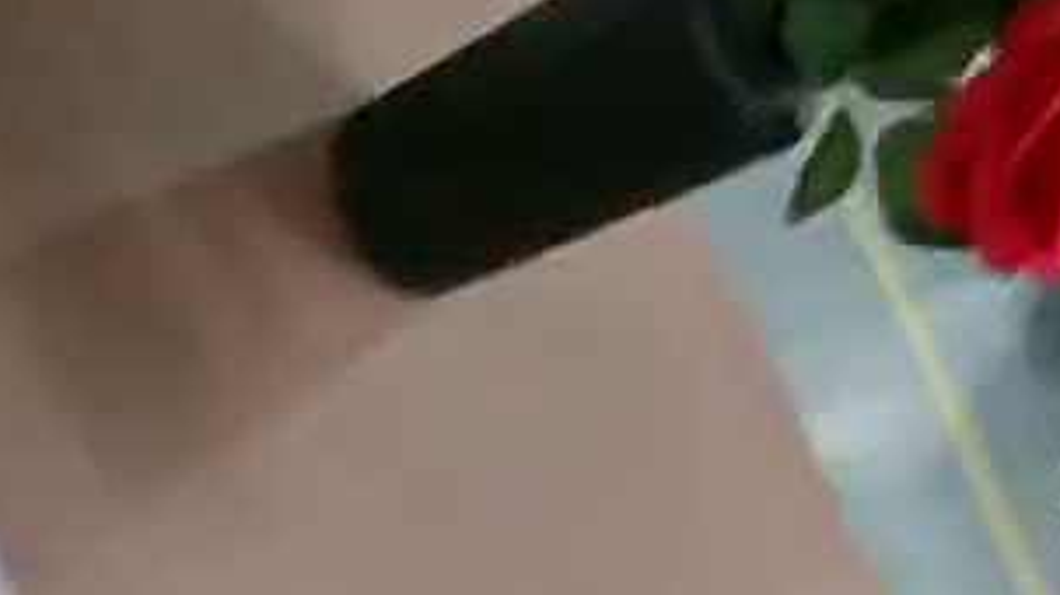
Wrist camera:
How wide should I open the fingers to get around the dark vase?
A: 1.1 inches B: 3.5 inches C: 6.2 inches D: 2.0 inches
B
Say the depth of the dark vase.
A: 36.1 inches B: 11.8 inches C: 20.6 inches
C
